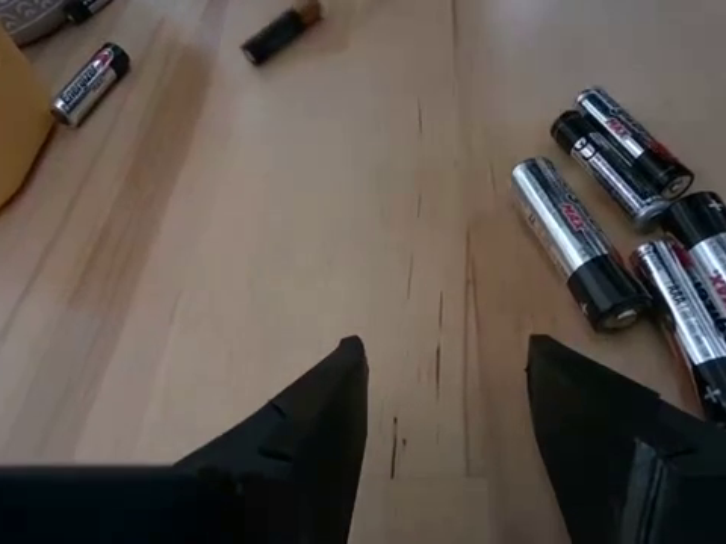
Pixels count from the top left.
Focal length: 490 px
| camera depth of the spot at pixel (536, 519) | 3.7 inches |
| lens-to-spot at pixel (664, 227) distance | 4.5 inches |
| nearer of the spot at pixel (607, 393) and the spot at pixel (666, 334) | the spot at pixel (607, 393) |
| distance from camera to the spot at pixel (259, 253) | 6.2 inches |
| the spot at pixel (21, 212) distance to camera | 8.5 inches |
